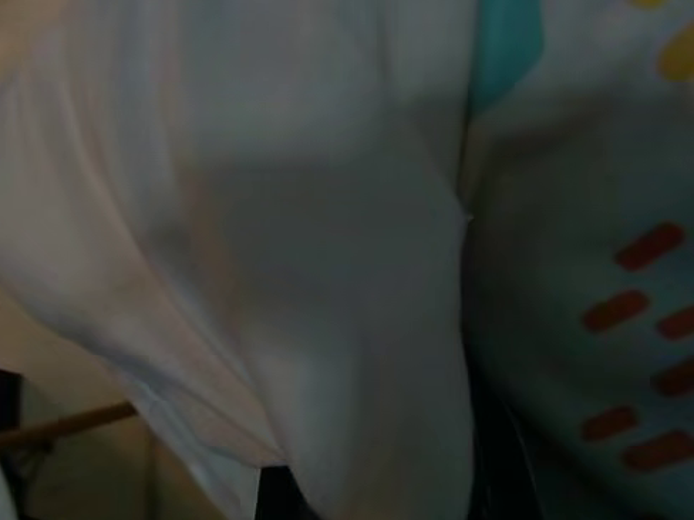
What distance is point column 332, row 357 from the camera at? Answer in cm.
About 6 centimetres.
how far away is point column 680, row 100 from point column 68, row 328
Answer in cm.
About 10 centimetres.
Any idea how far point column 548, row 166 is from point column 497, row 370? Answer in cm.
About 3 centimetres.
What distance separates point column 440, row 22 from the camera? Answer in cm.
About 8 centimetres.
